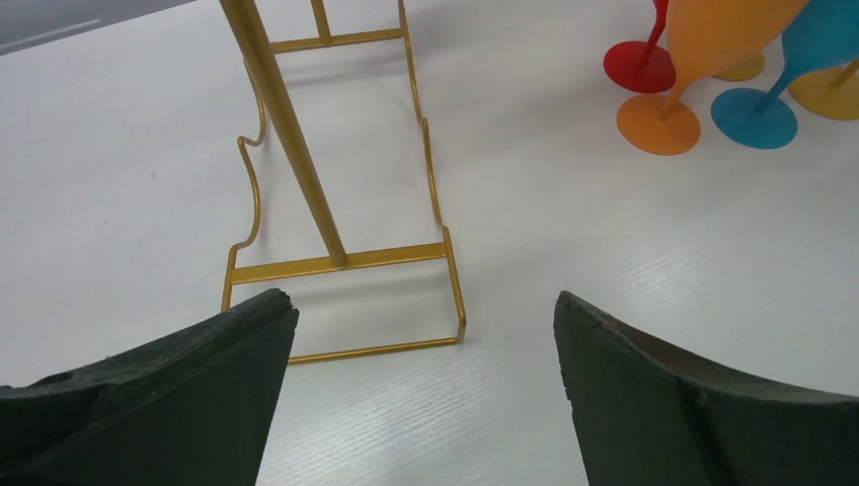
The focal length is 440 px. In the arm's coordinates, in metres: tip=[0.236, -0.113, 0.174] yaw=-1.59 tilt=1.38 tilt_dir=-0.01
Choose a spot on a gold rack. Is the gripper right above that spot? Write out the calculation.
Gold rack: pixel (260, 50)
Where the gripper would land: (438, 391)
Offset right in the picture ≈ -0.054 m
Offset up in the picture ≈ 0.074 m
Picture right, in the arm's axes = (cos(yaw), sin(yaw)) = (cos(-1.59), sin(-1.59)) = (-0.019, -1.000)
Picture up, in the arm's axes = (-sin(yaw), cos(yaw)) = (1.000, -0.019)
Move = offset right × picture right + offset up × picture up = -0.054 × (-0.019, -1.000) + 0.074 × (1.000, -0.019) = (0.075, 0.053) m
Target = tip + move = (0.236, -0.113) + (0.075, 0.053) = (0.311, -0.060) m
Length of the move = √(0.075² + 0.053²) = 0.092 m
Lined up (within 0.02 m)? 0.092 ≥ 0.02, so no
